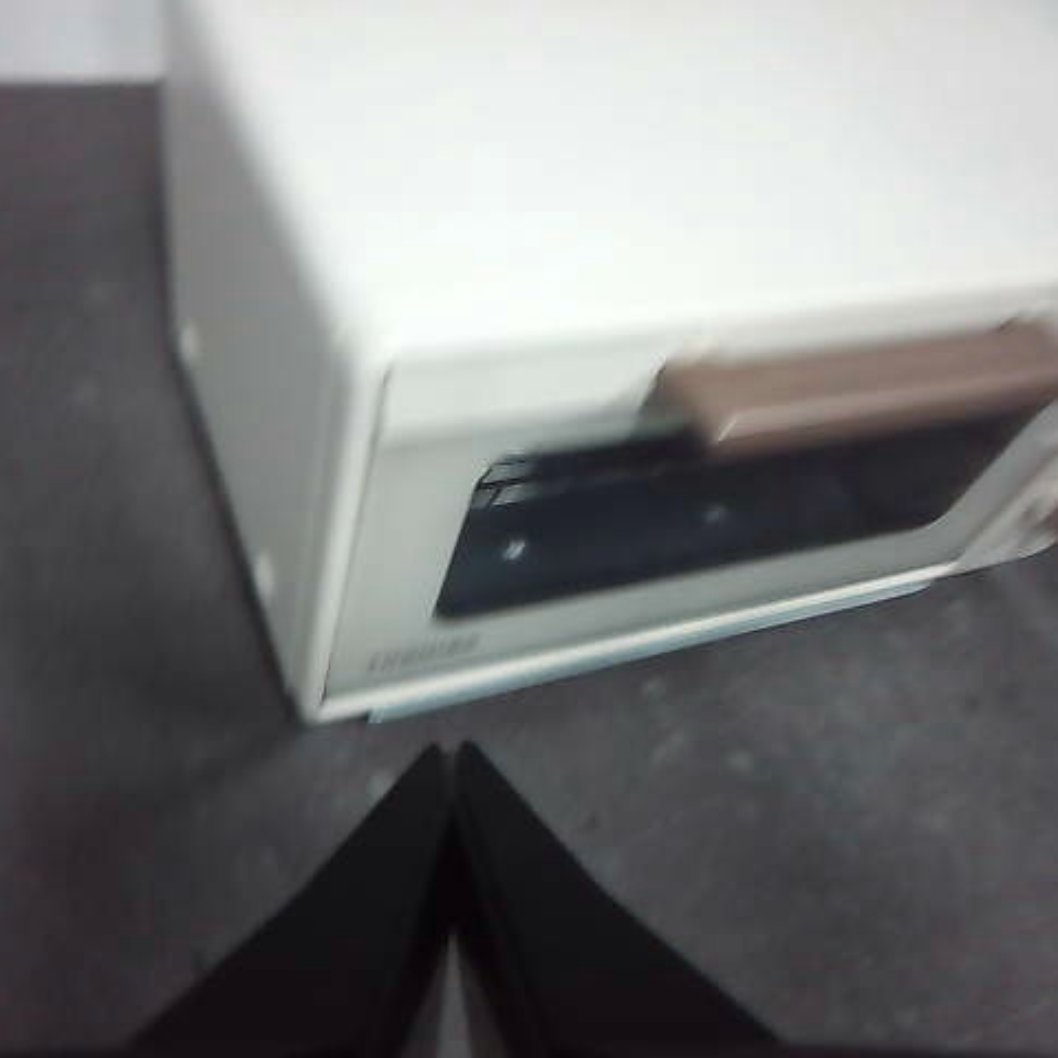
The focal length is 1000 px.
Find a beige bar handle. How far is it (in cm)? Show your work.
Position in the image: (821, 397)
Edges: (876, 346), (887, 433)
Size in the image = √((887 − 876)² + (433 − 346)²) = 88 px
Physical size ≈ 2.4 cm
Distance = focal length × physical size / size in the image = 1000 × 2.4 / 88 = 27.3 cm
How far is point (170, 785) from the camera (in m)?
0.354
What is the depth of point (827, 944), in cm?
36.4
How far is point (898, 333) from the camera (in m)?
0.272
